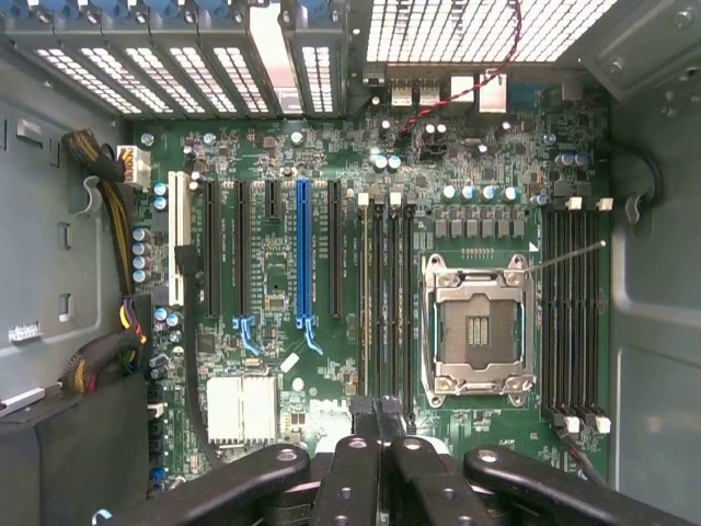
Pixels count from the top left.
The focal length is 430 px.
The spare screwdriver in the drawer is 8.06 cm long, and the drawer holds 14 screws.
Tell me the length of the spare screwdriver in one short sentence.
The spare screwdriver is 8.06 cm long.
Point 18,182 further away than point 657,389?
No.
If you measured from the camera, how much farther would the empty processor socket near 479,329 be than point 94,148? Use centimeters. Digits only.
6.8
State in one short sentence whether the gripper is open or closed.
The gripper is closed.
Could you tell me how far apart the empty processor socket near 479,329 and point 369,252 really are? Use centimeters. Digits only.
9.0
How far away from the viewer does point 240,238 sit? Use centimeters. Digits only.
28.7
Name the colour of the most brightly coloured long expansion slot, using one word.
Blue
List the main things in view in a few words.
Motherboard, processor socket, memory slots, expansion slots, cables, metal case, gripper
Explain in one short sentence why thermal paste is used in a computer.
Thermal paste fills tiny gaps so heat passes better from the processor to its cooler.
